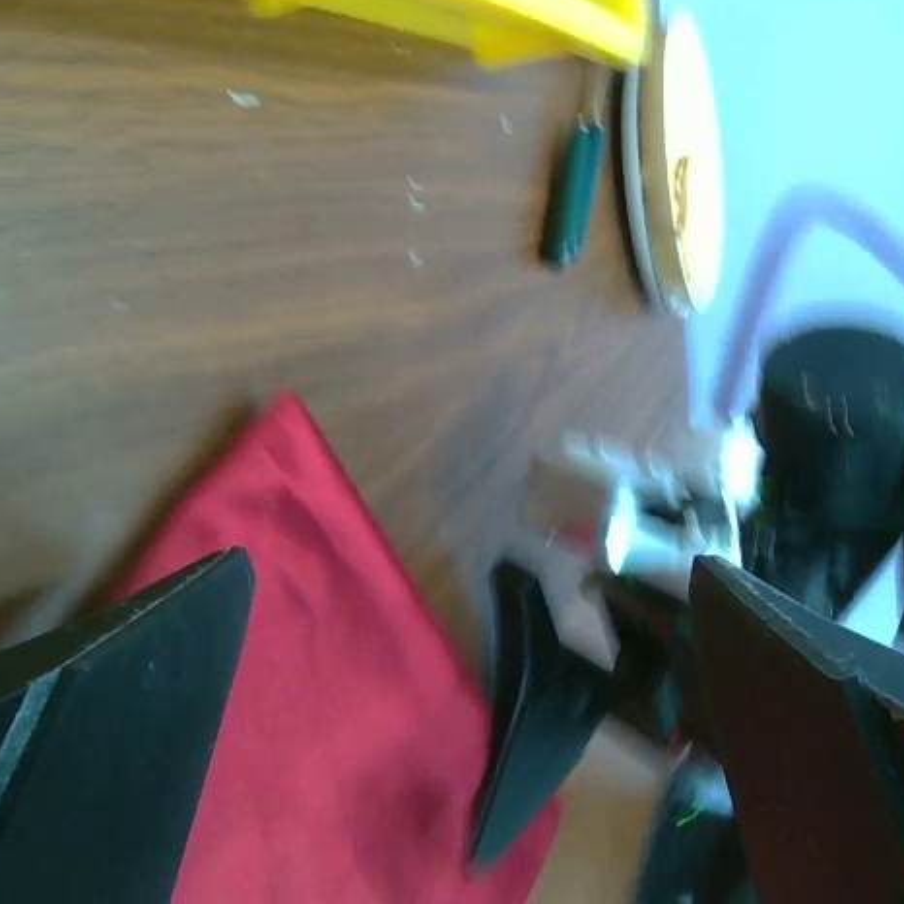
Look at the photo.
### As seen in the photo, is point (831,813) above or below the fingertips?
below

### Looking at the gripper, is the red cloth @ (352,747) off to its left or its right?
left

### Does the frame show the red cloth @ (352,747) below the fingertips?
yes

